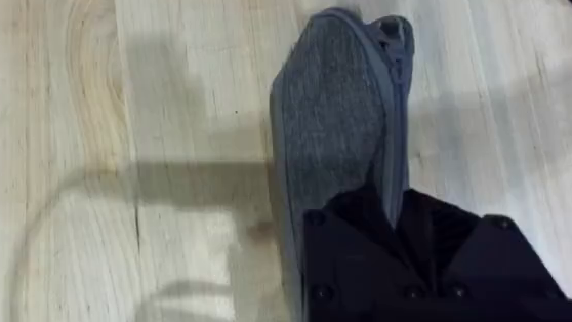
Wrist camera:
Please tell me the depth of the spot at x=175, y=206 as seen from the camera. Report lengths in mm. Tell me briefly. The camera is 256 millimeters from the spot at x=175, y=206.
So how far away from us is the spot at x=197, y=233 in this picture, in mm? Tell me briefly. It's about 256 millimeters away.
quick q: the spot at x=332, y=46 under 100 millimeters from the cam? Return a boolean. False
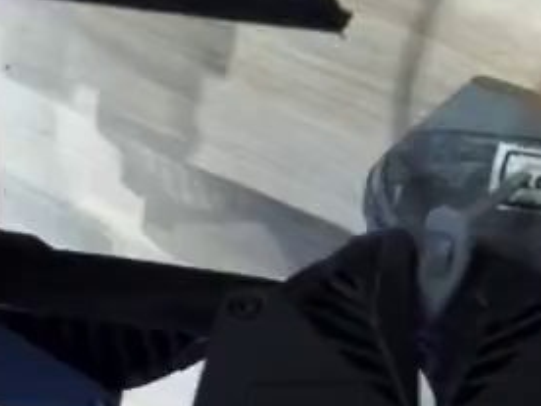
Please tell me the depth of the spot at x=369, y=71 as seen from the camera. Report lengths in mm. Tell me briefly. The camera is 259 millimeters from the spot at x=369, y=71.
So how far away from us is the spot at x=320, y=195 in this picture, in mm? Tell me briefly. It's about 287 millimeters away.
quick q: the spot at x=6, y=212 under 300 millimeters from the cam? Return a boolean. False
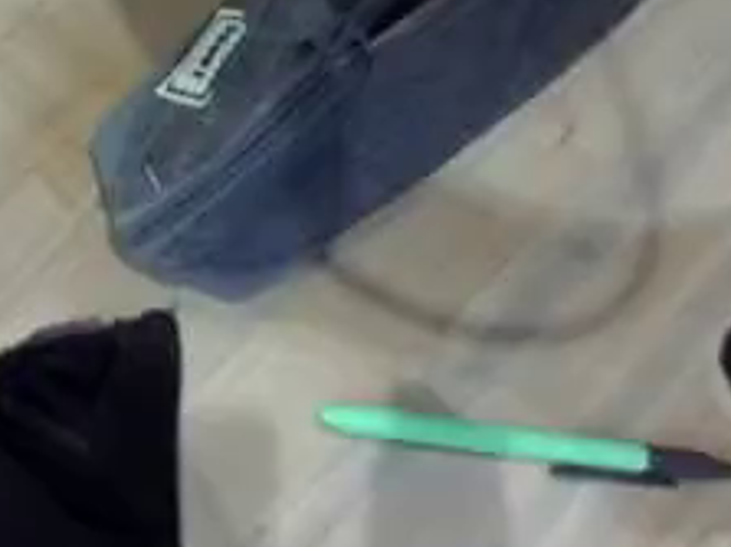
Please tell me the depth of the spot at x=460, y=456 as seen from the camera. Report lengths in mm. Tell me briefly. The camera is 414 millimeters from the spot at x=460, y=456.
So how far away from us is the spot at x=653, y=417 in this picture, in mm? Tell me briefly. It's about 439 millimeters away.
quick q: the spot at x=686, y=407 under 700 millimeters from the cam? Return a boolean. True
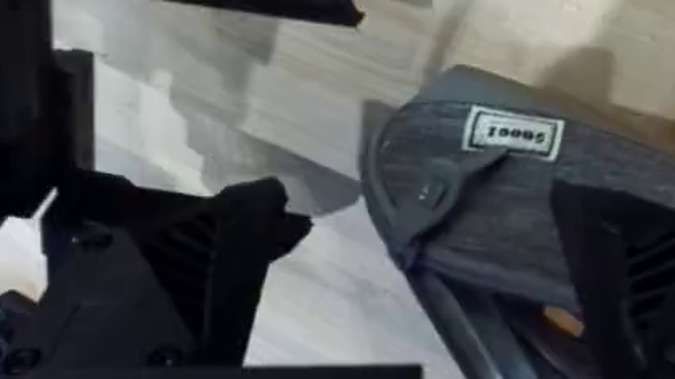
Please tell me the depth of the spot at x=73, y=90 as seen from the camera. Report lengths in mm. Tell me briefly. The camera is 239 millimeters from the spot at x=73, y=90.
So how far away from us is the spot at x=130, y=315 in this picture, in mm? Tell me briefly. It's about 129 millimeters away.
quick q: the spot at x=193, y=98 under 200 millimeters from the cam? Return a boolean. False
